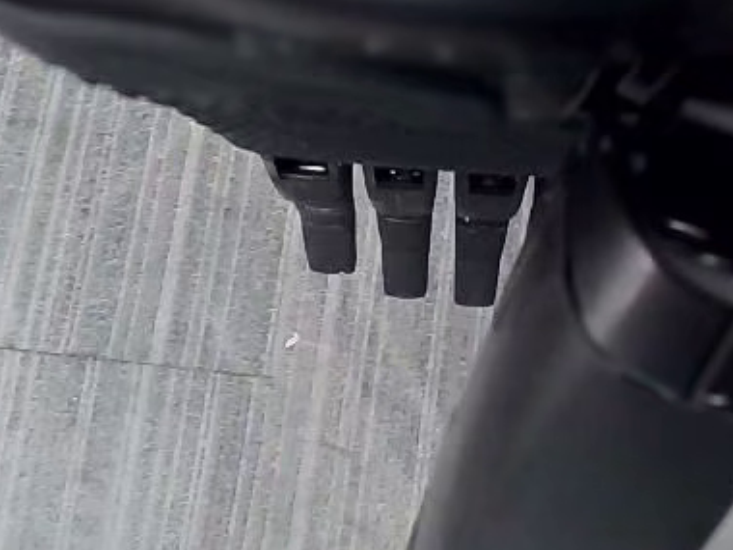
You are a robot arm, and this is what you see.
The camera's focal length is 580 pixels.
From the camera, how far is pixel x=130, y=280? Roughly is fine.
Approximately 0.66 m.
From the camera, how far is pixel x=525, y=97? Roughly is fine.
Approximately 0.06 m.
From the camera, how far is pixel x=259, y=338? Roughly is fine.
Approximately 0.63 m.
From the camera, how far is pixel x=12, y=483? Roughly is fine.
Approximately 0.63 m.
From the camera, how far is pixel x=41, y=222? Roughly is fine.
Approximately 0.69 m.
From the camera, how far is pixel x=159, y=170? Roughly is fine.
Approximately 0.69 m.
